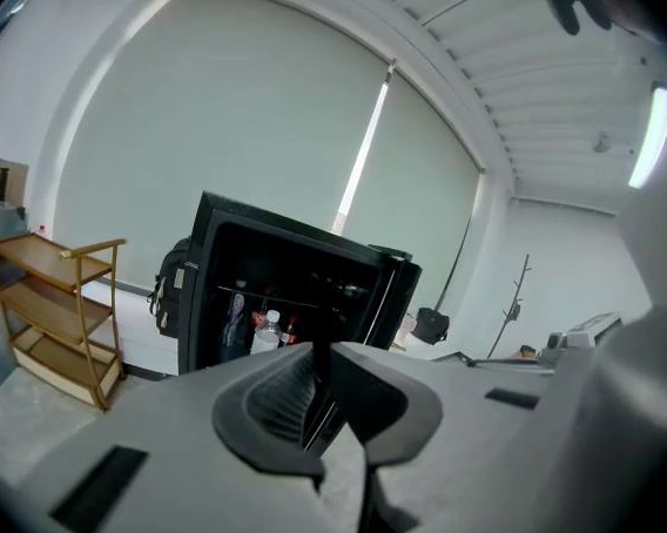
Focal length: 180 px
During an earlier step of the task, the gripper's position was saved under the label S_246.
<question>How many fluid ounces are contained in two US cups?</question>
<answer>Two US cups contain 16 US fluid ounces.</answer>
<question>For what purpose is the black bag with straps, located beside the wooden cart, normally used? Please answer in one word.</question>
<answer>Carrying</answer>
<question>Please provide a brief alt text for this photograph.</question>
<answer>A robot gripper is positioned before a black cabinet holding drinks in a room with large window blinds.</answer>
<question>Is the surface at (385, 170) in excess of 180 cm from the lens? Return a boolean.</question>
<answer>False</answer>
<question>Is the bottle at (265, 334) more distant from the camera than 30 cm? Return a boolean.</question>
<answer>True</answer>
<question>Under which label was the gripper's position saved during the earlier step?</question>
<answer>S_246</answer>
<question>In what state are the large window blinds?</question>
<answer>The blinds are lowered over the windows.</answer>
